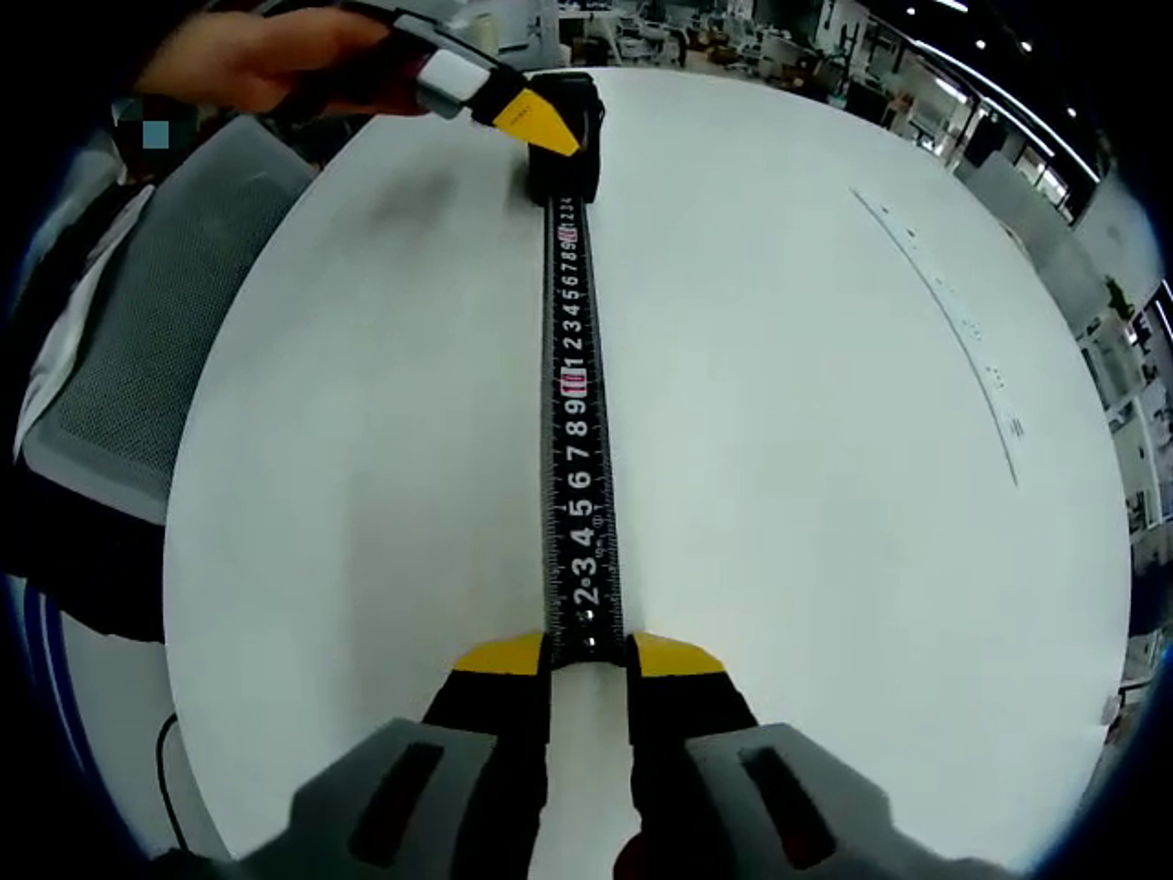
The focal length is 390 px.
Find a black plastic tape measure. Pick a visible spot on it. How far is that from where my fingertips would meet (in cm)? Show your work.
Where the fingertips would meet: at (605, 629), depth ≈ 12.5 cm
Black plastic tape measure: at (583, 605), depth ≈ 11.3 cm
Ahead = object depth - fingertip depth = 11.3 - 12.5 = -1.2 cm
Right of the fingertips ≈ -0.7 cm
Down from the fingertips ≈ -1.4 cm
Distance = sqrt(ahead^2 + right^2 + down^2) = sqrt((-1.2)^2 + (-0.7)^2 + (-1.4)^2) = 2.0 cm
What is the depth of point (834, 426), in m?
0.16
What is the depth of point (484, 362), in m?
0.17
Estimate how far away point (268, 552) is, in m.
0.13
